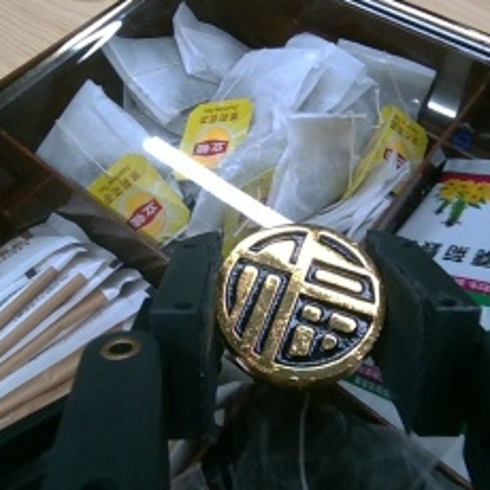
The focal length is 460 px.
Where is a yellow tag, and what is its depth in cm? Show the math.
Position in the image: (218, 126)
Endpoints: (199, 162), (229, 102)
Size in the image = √((229 - 199)² + (162 - 102)²) = 67 px
Real size ≈ 2.5 cm
Depth = focal length × real size / size in the image = 460 × 2.5 / 67 = 17.2 cm
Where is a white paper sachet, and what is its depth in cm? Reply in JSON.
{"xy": [169, 90], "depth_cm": 17.4}
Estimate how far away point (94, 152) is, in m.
0.165
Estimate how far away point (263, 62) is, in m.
0.173
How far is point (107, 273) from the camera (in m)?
0.146
